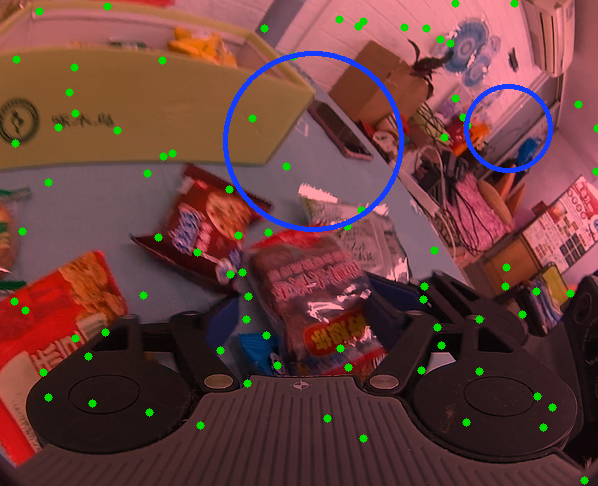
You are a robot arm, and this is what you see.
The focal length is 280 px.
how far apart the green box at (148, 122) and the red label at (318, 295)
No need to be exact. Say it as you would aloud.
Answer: Sixteen centimetres
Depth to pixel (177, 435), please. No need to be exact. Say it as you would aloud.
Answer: Four centimetres
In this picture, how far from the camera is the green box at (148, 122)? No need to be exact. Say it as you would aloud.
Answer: Sixteen centimetres
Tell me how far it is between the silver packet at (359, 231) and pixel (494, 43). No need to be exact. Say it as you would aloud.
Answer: One hundred forty-four centimetres
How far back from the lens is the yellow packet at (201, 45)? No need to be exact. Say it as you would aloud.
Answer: Nineteen centimetres
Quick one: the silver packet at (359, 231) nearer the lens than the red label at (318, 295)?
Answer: No
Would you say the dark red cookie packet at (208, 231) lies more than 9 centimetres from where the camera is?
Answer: Yes
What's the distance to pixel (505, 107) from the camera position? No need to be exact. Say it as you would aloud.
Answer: One hundred forty-six centimetres
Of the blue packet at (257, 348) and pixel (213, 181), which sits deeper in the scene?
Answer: Pixel (213, 181)
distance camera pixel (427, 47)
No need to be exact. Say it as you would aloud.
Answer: Seventy-nine centimetres
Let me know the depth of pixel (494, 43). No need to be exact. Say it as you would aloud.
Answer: Eighty-four centimetres
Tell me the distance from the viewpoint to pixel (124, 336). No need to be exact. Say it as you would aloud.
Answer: Eight centimetres
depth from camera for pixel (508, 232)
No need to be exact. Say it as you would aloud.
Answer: One hundred sixty-seven centimetres
